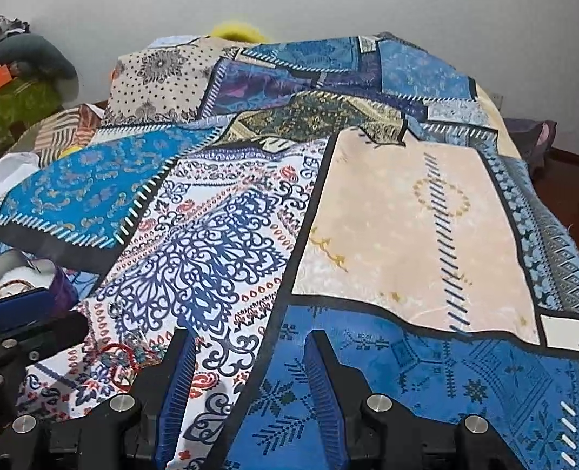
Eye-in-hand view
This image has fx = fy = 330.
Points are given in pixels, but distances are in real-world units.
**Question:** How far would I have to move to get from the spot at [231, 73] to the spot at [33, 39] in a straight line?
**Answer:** The spot at [231, 73] and the spot at [33, 39] sit about 1.330 m from each other.

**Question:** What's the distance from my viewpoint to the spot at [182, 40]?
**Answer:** The spot at [182, 40] lies at roughly 0.668 m from the camera.

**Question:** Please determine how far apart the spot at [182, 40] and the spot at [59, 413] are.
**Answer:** The spot at [59, 413] lies at a distance from the spot at [182, 40] of about 0.793 m.

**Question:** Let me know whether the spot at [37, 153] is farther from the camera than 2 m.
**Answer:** no

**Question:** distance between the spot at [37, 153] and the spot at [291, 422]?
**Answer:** The vector from the spot at [37, 153] to the spot at [291, 422] has a length of 1.144 m.

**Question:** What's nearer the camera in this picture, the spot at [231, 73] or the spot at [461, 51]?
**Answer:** Of the spot at [231, 73] and the spot at [461, 51], the shallower in depth is the spot at [231, 73].

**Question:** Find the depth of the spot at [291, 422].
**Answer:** In this image, the depth of the spot at [291, 422] is roughly 0.118 m.

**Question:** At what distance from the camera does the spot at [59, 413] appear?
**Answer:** Seen from the camera, the spot at [59, 413] lies at a depth of 0.118 m.

